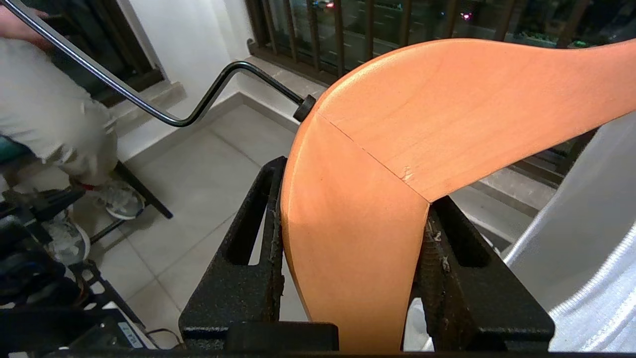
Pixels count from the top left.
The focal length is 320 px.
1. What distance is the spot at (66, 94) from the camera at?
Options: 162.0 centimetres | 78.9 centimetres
78.9 centimetres
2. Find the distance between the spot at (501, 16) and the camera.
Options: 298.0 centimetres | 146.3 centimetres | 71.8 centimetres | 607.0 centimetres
71.8 centimetres
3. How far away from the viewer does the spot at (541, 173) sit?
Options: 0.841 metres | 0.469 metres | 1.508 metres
0.841 metres
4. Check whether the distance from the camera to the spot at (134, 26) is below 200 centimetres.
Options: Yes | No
Yes
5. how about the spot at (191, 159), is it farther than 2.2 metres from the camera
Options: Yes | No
No
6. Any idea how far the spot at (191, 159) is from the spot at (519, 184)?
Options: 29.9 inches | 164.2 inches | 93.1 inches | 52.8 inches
52.8 inches
